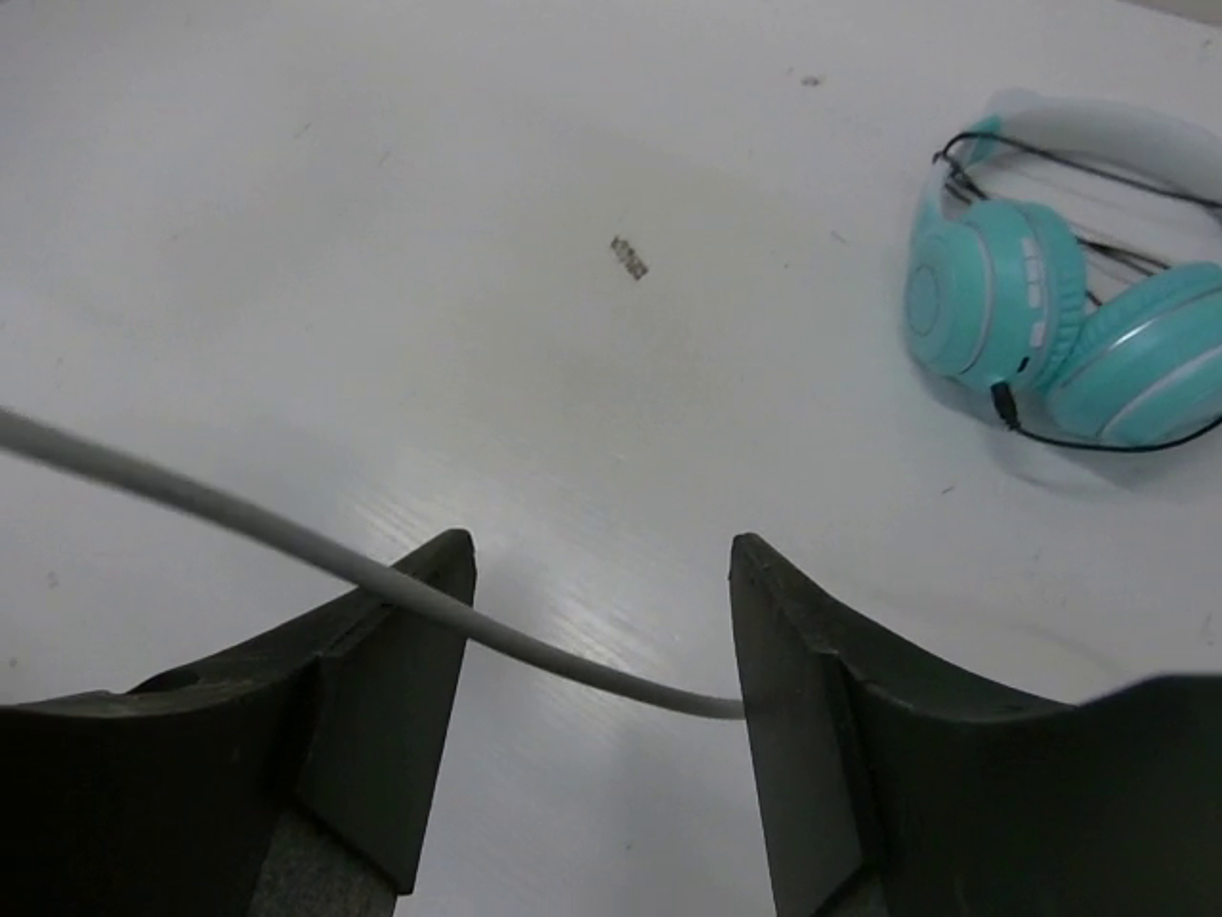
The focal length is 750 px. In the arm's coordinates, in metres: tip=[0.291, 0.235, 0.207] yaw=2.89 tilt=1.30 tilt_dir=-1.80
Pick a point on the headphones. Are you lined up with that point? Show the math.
Headphones: pixel (1127, 377)
Spot straight below the gripper: (664, 682)
Gap right in the image ≈ 0.189 m
Gap up in the image ≈ 0.105 m
Image right, in the arm's axes = (cos(yaw), sin(yaw)) = (cos(2.89), sin(2.89)) = (-0.969, 0.249)
Image up, in the arm's axes = (-sin(yaw), cos(yaw)) = (-0.249, -0.969)
Move = gap right × image right + gap up × image up = 0.189 × (-0.969, 0.249) + 0.105 × (-0.249, -0.969) = (-0.209, -0.055) m
Target = tip + move = (0.291, 0.235) + (-0.209, -0.055) = (0.082, 0.180) m
Distance to move = √((-0.209)² + (-0.055)²) = 0.216 m
Lined up (within 0.02 m)? 0.216 ≥ 0.02, so no
